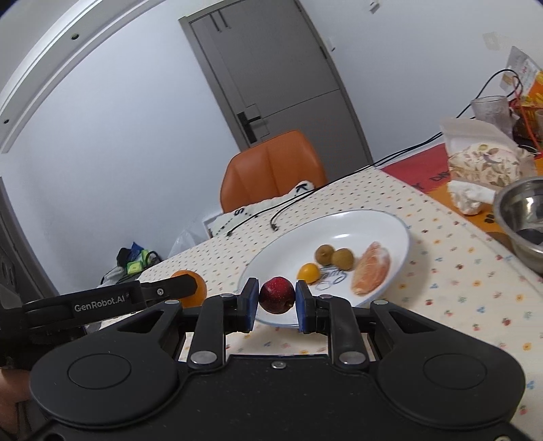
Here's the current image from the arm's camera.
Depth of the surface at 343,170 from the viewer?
It's roughly 1817 mm from the lens.
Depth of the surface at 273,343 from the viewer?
It's roughly 240 mm from the lens.
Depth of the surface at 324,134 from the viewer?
It's roughly 1719 mm from the lens.
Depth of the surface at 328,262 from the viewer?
It's roughly 305 mm from the lens.
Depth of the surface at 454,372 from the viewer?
It's roughly 42 mm from the lens.
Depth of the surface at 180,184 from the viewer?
It's roughly 1782 mm from the lens.
